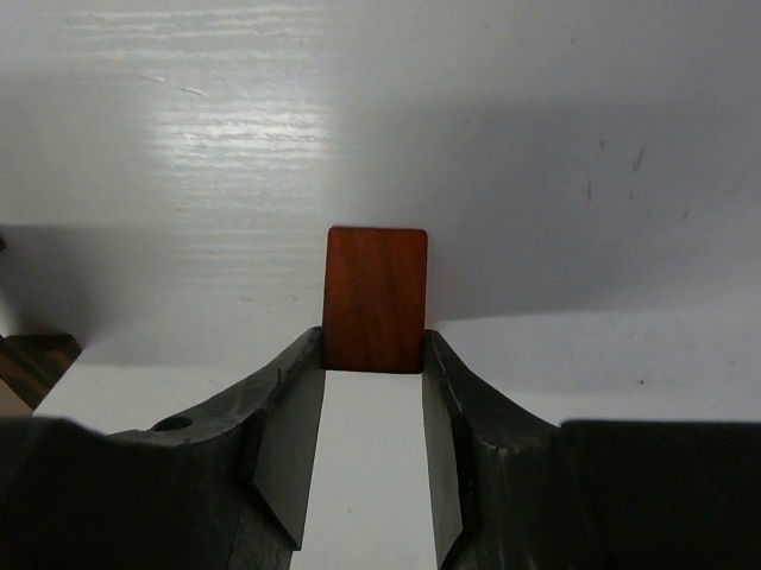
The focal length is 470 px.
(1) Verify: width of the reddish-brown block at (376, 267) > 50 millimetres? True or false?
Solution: False
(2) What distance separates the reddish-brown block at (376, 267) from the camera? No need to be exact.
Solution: 14 centimetres
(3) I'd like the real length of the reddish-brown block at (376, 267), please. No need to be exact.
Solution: 4 centimetres
